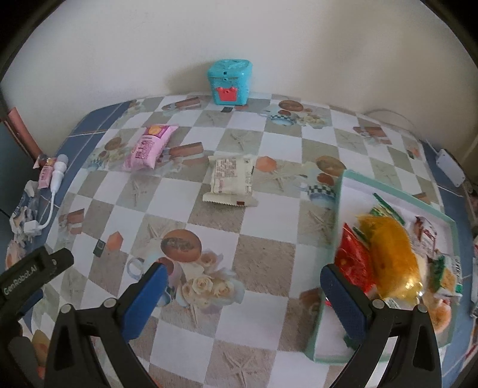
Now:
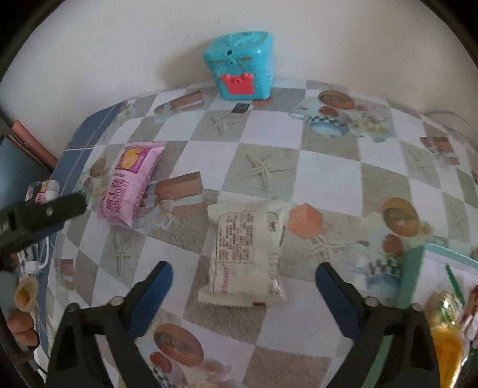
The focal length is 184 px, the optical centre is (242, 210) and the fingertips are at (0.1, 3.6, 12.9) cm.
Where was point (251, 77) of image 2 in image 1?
[235, 90]
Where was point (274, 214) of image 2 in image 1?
[247, 159]
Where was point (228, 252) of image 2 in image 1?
[222, 173]
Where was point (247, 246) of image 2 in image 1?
[233, 169]
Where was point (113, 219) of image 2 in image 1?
[137, 167]
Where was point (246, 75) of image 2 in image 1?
[233, 88]
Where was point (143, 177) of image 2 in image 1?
[163, 142]
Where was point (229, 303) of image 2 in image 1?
[222, 202]
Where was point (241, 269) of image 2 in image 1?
[230, 180]
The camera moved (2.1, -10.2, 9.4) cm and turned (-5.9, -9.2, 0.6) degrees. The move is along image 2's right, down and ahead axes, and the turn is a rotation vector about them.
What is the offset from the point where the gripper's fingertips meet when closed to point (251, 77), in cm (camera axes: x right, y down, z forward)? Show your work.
Same point in image 1: (235, 90)
Lens distortion: too large to triangulate
Depth ~ 18.0 cm
Right of the camera ~ 1.1 cm
Down from the camera ~ -16.0 cm
Offset = (right, down, depth) - fingertips = (1.1, -16.0, 18.0) - (0.1, 3.6, 12.9) = (1.0, -19.6, 5.1) cm
Between the fingers? no
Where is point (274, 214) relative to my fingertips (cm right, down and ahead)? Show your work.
Same point in image 1: (247, 159)
Lens distortion: small
With the camera's turn undone = (247, 159) rotated by (5.9, 9.2, -0.6) degrees = (277, 137)
Parallax in y = 137 - 214 = -77 px
Pixels from centre = 137 - 210 = -73 px
Depth = (focal length * move down - pixels from centre * move ahead) / parallax = (184 * (-10.2) - (-73) * 9.4) / (-77) = (-1876.8 - (-686.2)) / (-77) = -1190.6 / (-77) = 15.5 cm
Right of the camera = (x - centre x) * depth / focal length = (274 - 242) * 15.5 / 184 = 2.7 cm
Down from the camera = (y - centre y) * depth / focal length = (214 - 210) * 15.5 / 184 = 0.3 cm
Offset = (right, down, depth) - fingertips = (2.7, 0.3, 15.5) - (0.1, 3.6, 12.9) = (2.6, -3.3, 2.6) cm
Between the fingers? no
